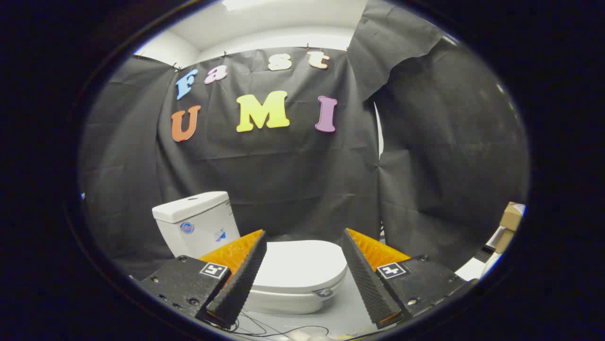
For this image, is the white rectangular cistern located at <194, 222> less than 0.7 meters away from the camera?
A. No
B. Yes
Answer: B
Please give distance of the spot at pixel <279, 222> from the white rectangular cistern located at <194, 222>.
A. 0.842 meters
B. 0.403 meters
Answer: A
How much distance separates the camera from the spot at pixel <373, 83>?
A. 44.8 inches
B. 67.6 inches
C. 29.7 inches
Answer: C
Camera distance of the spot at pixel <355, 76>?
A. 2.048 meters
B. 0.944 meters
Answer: B
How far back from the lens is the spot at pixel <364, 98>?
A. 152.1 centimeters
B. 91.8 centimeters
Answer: B
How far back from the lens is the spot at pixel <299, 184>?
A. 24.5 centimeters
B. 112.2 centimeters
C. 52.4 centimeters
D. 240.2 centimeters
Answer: B
